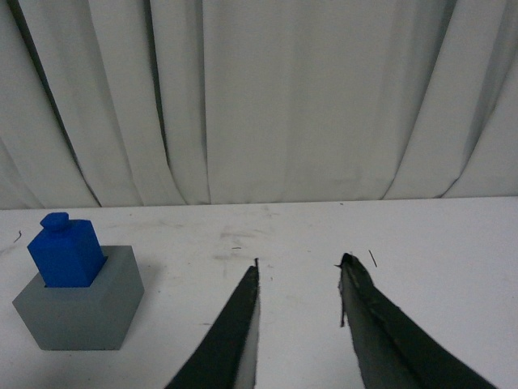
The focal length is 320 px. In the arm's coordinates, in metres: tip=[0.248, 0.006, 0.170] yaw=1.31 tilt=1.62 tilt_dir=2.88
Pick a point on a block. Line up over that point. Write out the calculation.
Block: at (91, 318)
Going straight down, the gripper lands: below the image
Error right in the image ≈ -0.189 m
Error up in the image ≈ 0.160 m
Image right, in the arm's axes = (cos(yaw), sin(yaw)) = (cos(1.31), sin(1.31)) = (0.258, 0.966)
Image up, in the arm's axes = (-sin(yaw), cos(yaw)) = (-0.966, 0.258)
Move = error right × image right + error up × image up = -0.189 × (0.258, 0.966) + 0.160 × (-0.966, 0.258) = (-0.203, -0.141) m
New position = tip + move = (0.248, 0.006) + (-0.203, -0.141) = (0.045, -0.135) m
Distance to move = √((-0.203)² + (-0.141)²) = 0.247 m
Already lined up (within 0.02 m)? 0.247 ≥ 0.02, so no
